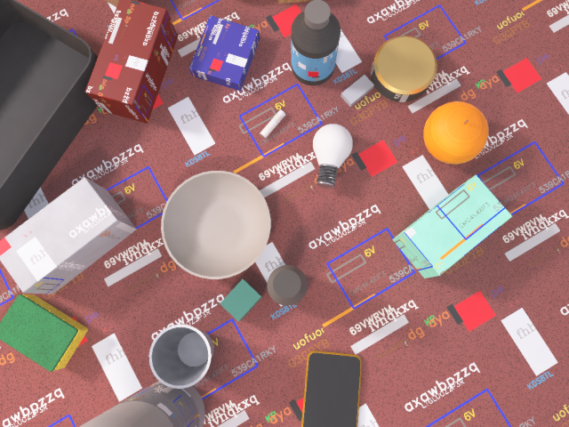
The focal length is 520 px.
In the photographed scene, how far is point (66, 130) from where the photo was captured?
68.9 centimetres

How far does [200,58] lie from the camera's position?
70.8 centimetres

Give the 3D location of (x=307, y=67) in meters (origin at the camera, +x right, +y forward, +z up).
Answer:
(0.030, 0.671, 0.190)

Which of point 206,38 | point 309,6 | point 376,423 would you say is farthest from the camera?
point 206,38

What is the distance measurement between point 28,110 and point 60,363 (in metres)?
0.350

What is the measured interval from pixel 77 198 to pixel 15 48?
0.283 meters

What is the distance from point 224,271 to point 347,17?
0.403m

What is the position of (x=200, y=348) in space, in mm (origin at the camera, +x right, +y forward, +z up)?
(-108, 662, -173)

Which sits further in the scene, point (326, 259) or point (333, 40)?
point (326, 259)

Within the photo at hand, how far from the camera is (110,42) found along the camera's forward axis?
665 mm

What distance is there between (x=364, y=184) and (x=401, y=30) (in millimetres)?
233

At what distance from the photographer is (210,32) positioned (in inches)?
28.12

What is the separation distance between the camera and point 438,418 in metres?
0.647

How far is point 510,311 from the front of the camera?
2.190 ft

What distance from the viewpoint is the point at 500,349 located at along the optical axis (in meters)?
0.660

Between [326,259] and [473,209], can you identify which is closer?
[473,209]

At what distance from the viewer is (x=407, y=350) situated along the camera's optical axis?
0.661m
